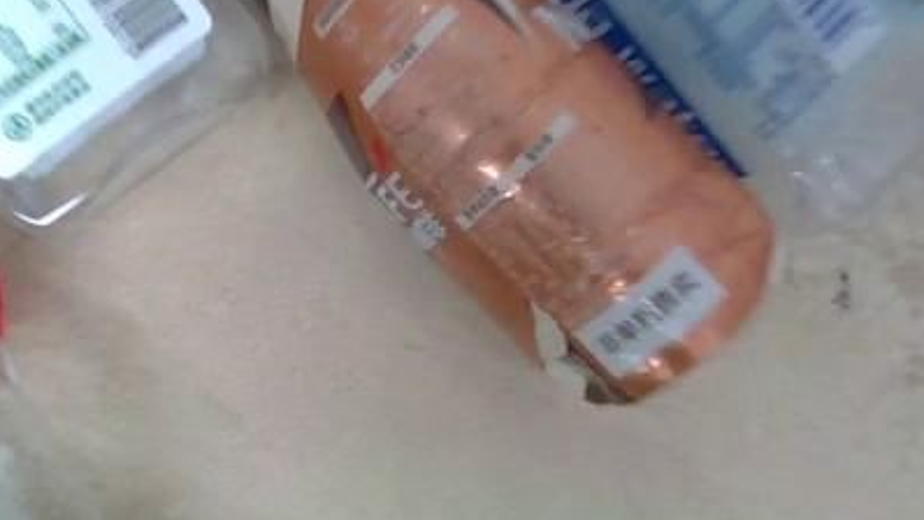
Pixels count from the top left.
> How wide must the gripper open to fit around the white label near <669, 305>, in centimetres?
1.4 cm
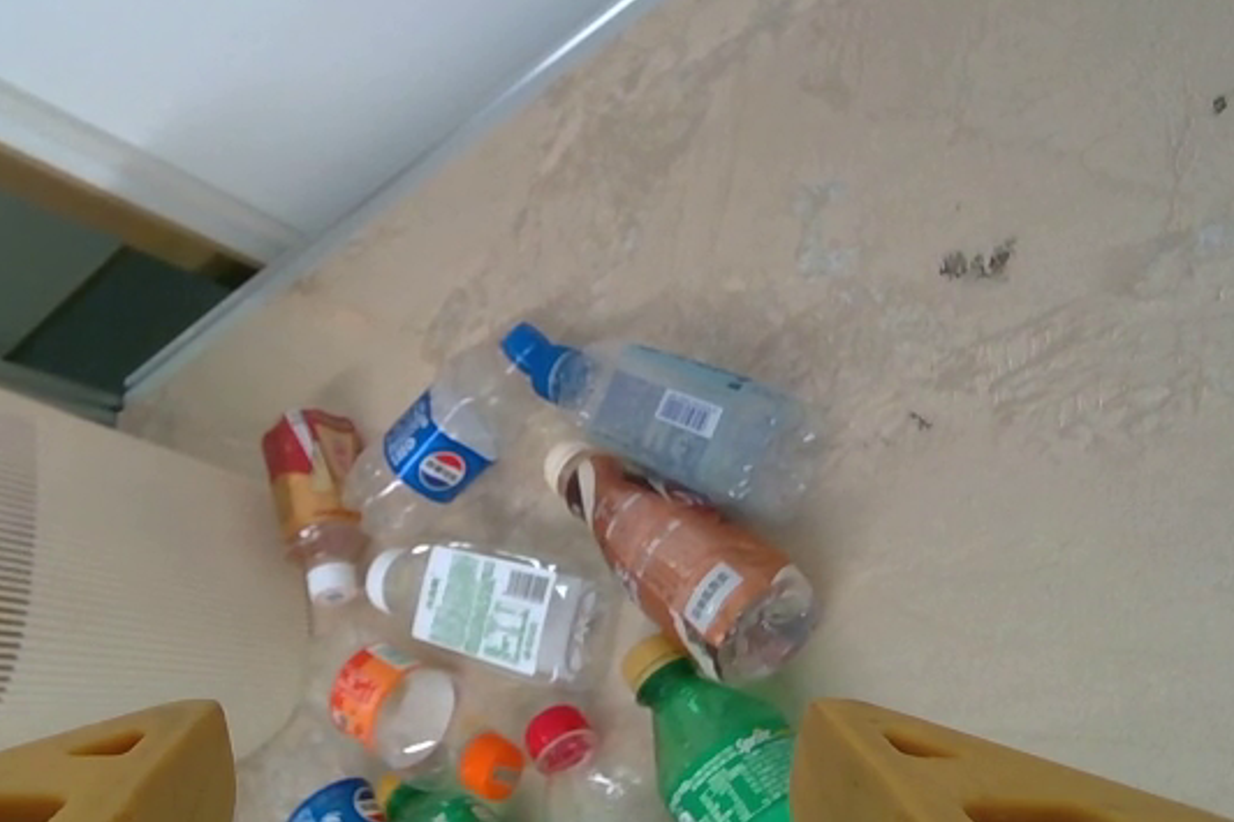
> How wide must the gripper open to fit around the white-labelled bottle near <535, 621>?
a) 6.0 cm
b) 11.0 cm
a)
